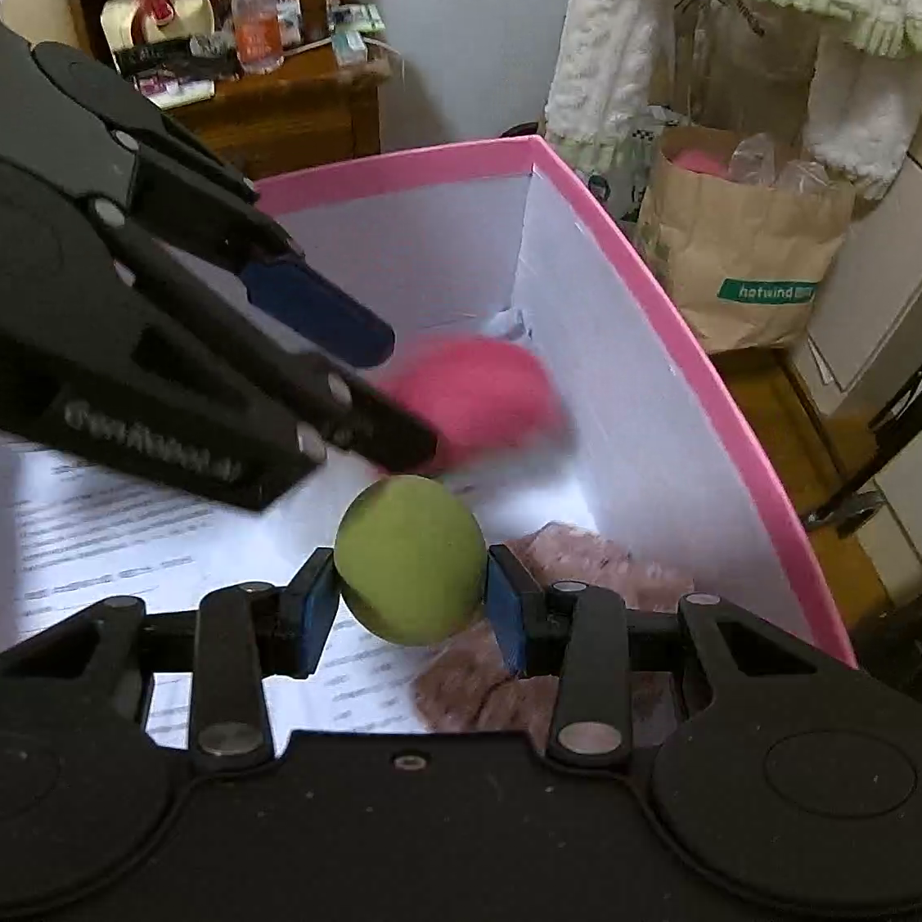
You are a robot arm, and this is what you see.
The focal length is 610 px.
Prompt: Is the green egg-shaped sponge seen at (410,546) small enough across to fit a 5 centimetres opening? (yes/no)
Response: yes

Prompt: What's the depth of the green egg-shaped sponge seen at (410,546) in this frame? A rough figure will do. Write numbers in words.
Response: thirteen centimetres

